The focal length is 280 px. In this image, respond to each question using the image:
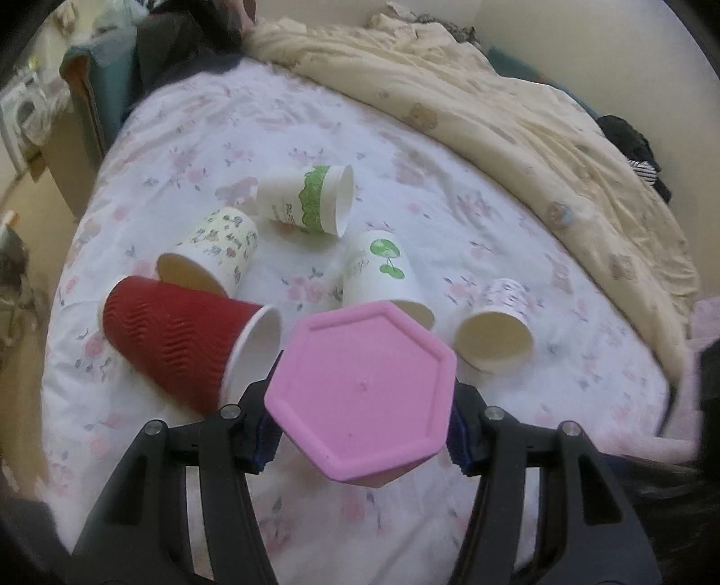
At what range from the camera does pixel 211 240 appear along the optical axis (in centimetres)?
17.5

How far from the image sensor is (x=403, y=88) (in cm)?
41.5

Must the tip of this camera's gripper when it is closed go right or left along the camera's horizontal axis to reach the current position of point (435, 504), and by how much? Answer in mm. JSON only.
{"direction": "right", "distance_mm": 57}

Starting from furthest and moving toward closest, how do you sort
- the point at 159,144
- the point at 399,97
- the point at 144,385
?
the point at 399,97 > the point at 159,144 > the point at 144,385

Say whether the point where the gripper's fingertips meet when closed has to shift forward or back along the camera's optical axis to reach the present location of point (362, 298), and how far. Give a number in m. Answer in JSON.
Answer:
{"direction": "forward", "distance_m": 0.053}

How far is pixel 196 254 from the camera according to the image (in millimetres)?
161

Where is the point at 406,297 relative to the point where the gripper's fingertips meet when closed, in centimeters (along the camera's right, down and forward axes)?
(3.0, -2.9, 5.0)

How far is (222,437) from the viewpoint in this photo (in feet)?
0.201

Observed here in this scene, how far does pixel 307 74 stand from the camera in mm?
507

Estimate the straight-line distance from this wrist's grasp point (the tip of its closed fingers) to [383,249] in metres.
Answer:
0.107

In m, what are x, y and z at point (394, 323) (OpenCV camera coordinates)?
(0.009, 0.010, 0.076)

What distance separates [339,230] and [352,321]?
197 mm

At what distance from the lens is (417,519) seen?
15.1 centimetres

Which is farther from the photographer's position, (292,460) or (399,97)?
(399,97)

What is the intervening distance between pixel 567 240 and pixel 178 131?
639 mm

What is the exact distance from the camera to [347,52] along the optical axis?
1.523 feet

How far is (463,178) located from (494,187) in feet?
0.197

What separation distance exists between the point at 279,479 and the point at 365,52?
0.766 metres

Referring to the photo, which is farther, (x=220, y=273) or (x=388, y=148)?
(x=388, y=148)

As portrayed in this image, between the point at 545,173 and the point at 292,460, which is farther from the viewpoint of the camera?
the point at 545,173

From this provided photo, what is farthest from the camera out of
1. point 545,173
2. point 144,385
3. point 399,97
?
point 399,97

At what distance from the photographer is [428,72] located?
22.05 inches

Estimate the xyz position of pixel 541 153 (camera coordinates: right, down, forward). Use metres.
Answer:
(0.377, -0.284, 0.440)

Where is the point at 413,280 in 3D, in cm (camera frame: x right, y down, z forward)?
(3.8, -0.6, 20.2)

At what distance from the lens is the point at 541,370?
0.247 meters

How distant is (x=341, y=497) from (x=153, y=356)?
156mm

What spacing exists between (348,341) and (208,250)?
145 millimetres
